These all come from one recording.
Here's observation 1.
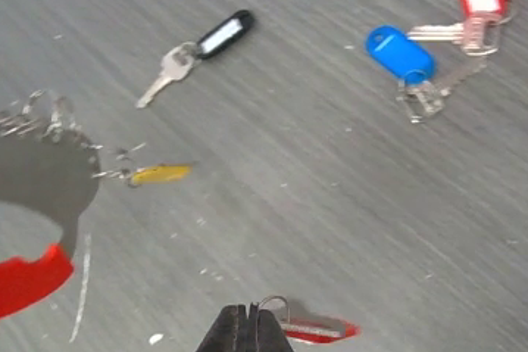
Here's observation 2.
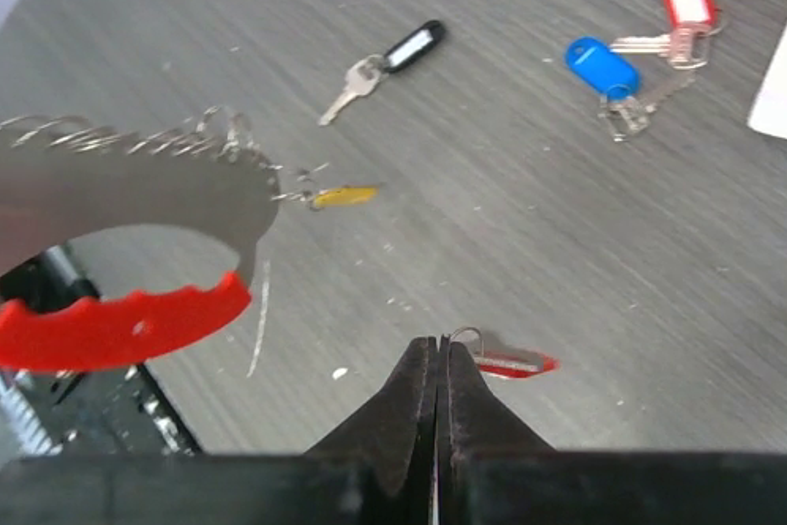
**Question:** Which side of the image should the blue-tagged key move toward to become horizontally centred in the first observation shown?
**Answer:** Left

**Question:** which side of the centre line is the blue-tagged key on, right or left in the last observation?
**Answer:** Right

